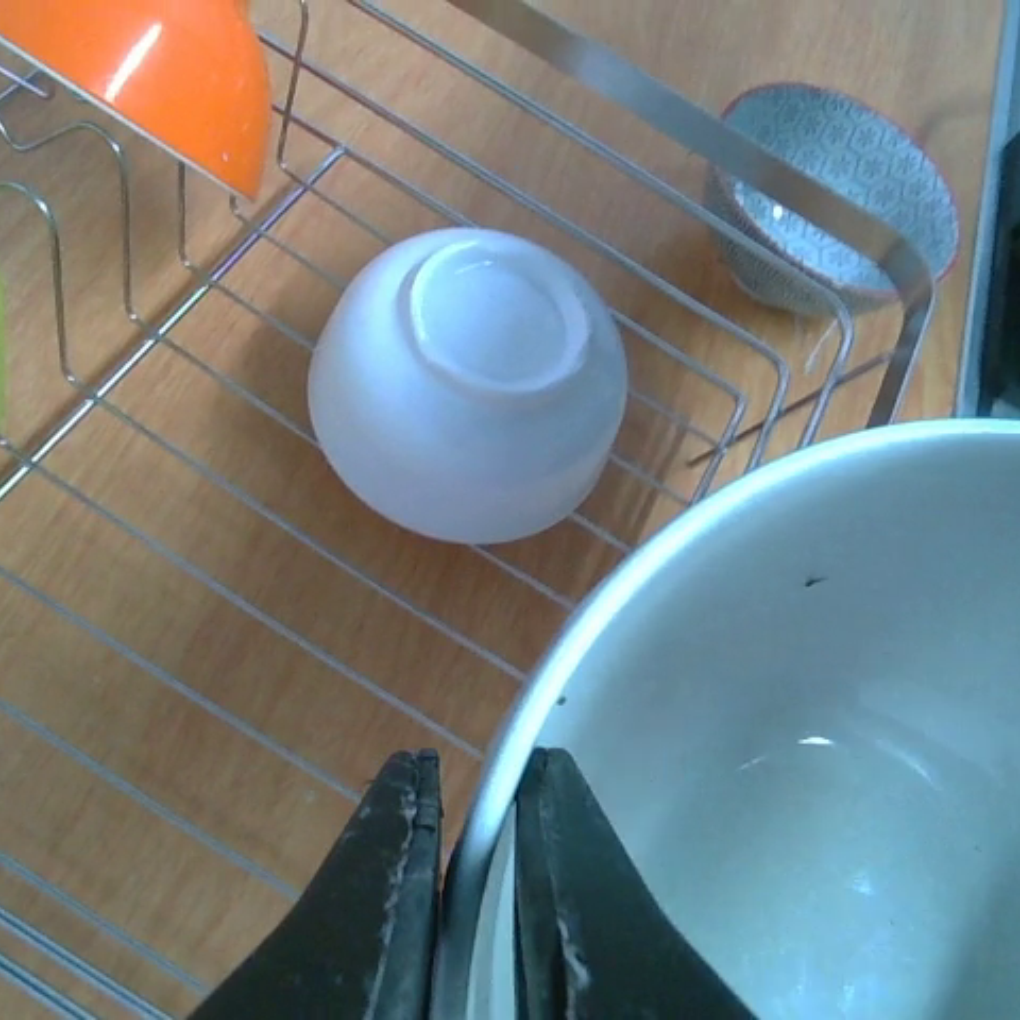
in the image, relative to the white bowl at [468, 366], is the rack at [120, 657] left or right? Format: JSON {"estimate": "left"}
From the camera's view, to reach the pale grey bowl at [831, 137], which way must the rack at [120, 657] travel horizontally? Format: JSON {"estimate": "right"}
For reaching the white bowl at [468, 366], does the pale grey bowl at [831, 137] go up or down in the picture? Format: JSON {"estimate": "down"}
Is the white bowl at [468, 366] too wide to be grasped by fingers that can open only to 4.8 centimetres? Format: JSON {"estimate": true}
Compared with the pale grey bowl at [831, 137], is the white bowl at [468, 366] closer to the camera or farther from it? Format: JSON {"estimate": "closer"}
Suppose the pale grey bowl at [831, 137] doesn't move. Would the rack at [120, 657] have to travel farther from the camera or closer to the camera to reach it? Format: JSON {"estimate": "farther"}
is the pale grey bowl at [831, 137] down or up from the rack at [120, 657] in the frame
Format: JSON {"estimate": "up"}
